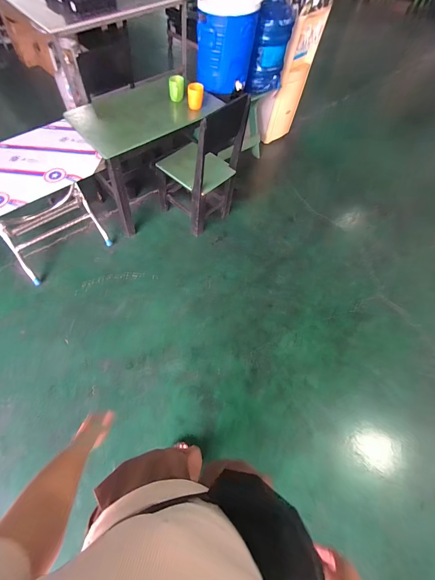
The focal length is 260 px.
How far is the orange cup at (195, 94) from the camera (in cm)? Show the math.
Edge pixels: (195, 82), (195, 111)
Physical span ≈ 16.0 cm
Span in the image = 111 - 82 = 29 px
Distance = focal length · physical span / span in the image = 260 · 16.0 / 29 = 143.4 cm
